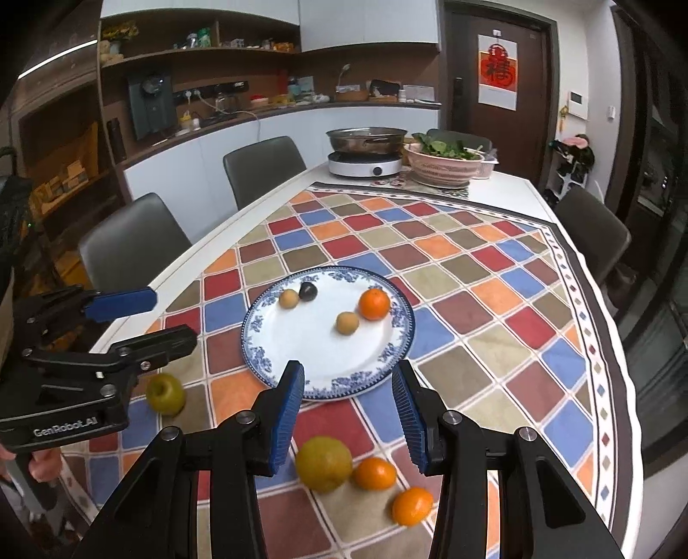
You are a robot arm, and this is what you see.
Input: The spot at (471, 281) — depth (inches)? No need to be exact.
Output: 15 inches.
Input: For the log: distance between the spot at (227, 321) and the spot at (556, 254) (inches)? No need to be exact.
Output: 25 inches.
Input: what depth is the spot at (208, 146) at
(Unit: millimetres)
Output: 933 millimetres.
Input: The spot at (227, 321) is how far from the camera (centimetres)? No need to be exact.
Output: 35 centimetres.
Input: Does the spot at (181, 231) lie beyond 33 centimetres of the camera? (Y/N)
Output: Y.
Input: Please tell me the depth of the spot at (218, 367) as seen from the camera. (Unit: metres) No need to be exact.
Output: 0.29 metres.
